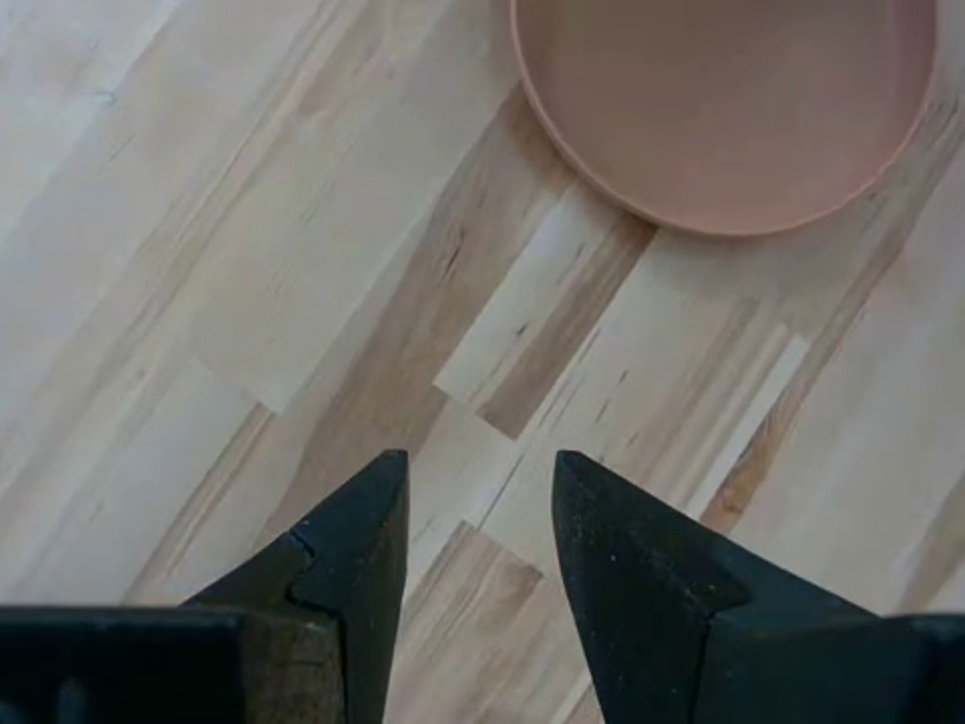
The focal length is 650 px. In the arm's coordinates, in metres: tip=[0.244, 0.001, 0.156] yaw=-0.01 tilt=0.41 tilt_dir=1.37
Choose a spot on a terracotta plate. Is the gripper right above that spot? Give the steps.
Terracotta plate: pixel (728, 109)
Going straight down, the gripper lands at: (423, 433)
Error right in the picture ≈ 0.139 m
Error up in the picture ≈ 0.144 m
Picture right, in the arm's axes = (cos(yaw), sin(yaw)) = (cos(-0.01), sin(-0.01)) = (1.000, -0.010)
Picture up, in the arm's axes = (-sin(yaw), cos(yaw)) = (0.010, 1.000)
Move = error right × picture right + error up × picture up = 0.139 × (1.000, -0.010) + 0.144 × (0.010, 1.000) = (0.140, 0.143) m
Goal = tip + move = (0.244, 0.001) + (0.140, 0.143) = (0.384, 0.144) m
Length of the move = √(0.140² + 0.143²) = 0.200 m
Lined up (within 0.02 m)? 0.200 ≥ 0.02, so no
